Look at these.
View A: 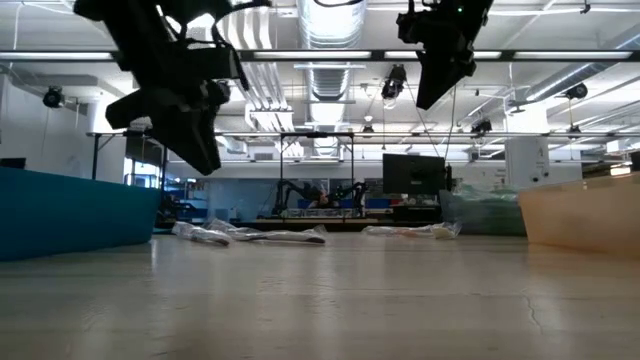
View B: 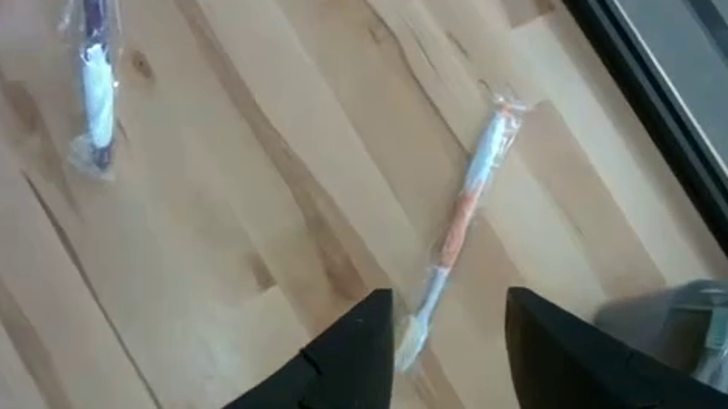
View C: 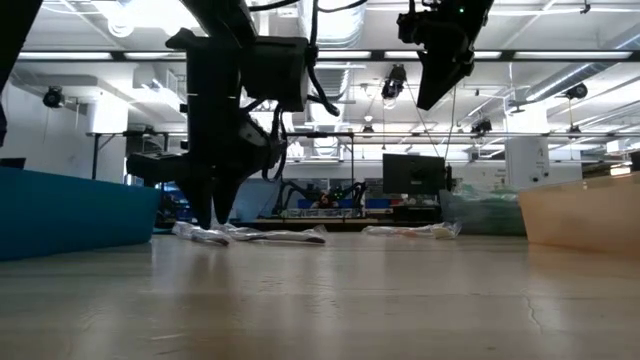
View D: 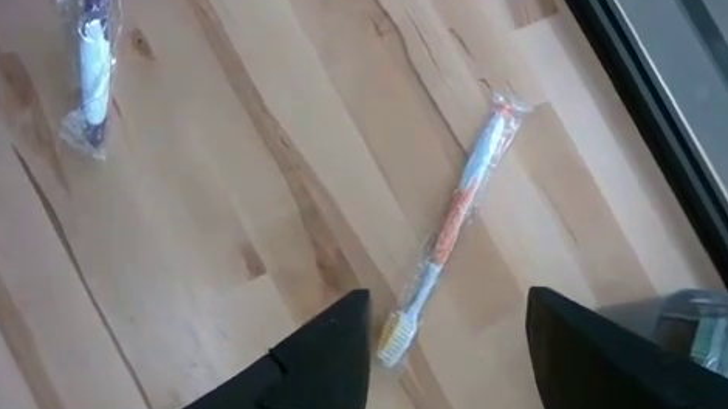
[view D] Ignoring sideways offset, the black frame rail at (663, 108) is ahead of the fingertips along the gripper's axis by 263 mm.
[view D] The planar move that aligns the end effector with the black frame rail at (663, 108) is 164 mm to the right and 10 mm up.
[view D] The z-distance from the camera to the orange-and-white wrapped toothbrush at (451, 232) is 312 mm.
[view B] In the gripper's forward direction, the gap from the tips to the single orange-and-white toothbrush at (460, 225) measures 199 mm.
